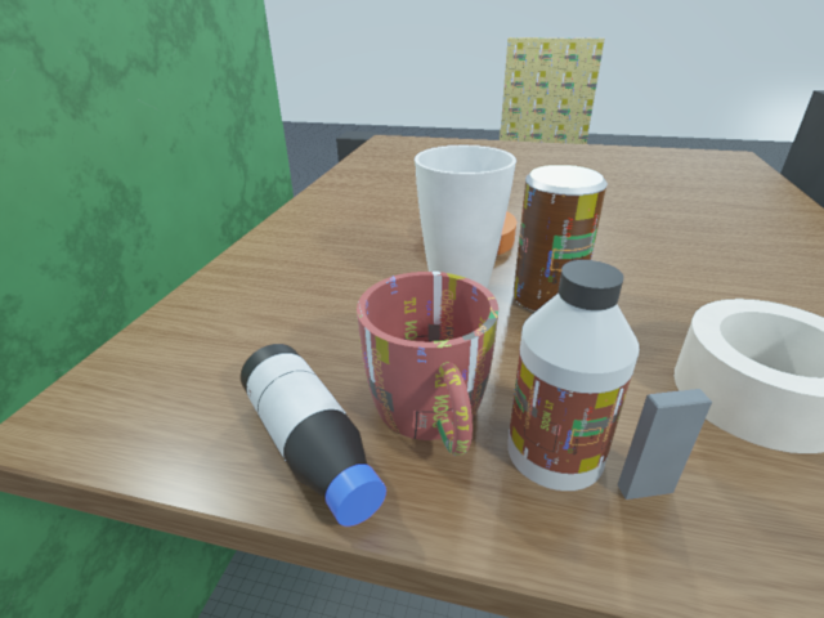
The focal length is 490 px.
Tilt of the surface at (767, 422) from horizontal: 90 deg
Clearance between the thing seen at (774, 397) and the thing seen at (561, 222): 95 mm
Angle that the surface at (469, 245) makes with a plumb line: 8 deg
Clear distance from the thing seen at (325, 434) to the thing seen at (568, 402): 86 mm
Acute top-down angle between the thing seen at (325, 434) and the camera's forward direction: 34 deg
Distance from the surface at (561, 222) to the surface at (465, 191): 84 mm
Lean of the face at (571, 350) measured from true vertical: 34 deg
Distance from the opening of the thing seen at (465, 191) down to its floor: 127 mm
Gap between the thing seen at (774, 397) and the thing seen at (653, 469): 70 mm
